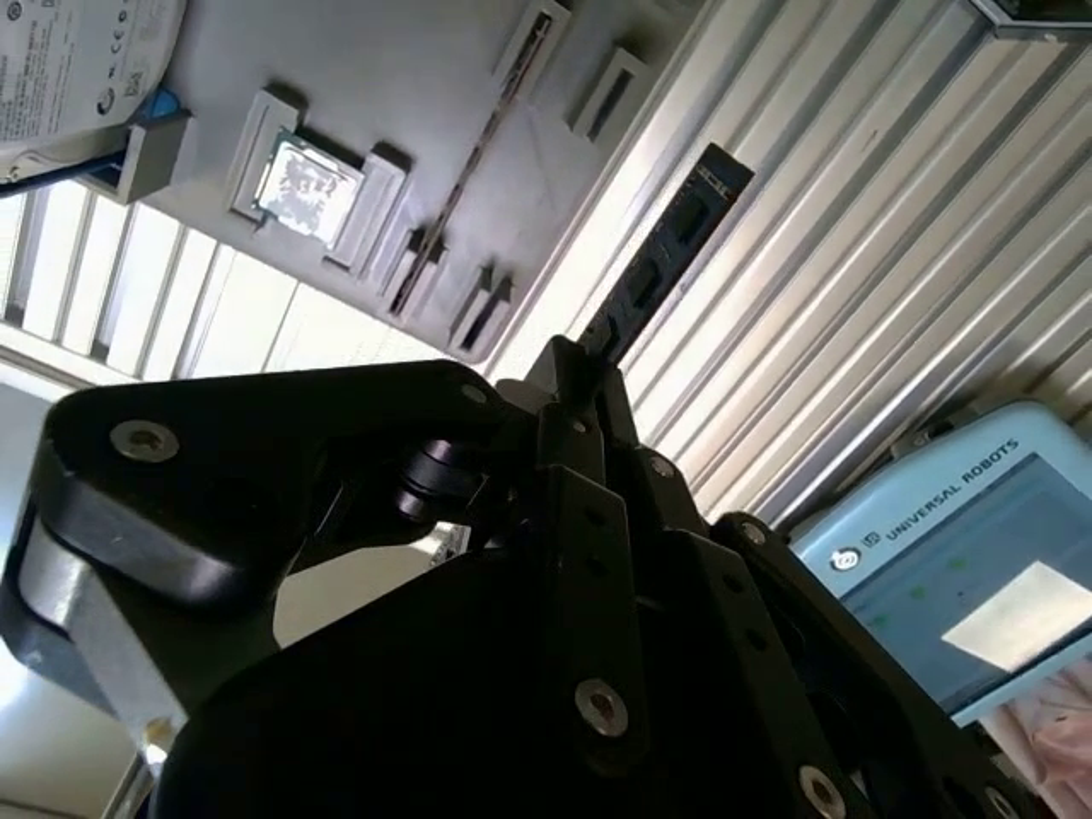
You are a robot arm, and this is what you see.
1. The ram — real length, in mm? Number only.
49
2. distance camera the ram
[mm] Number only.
133
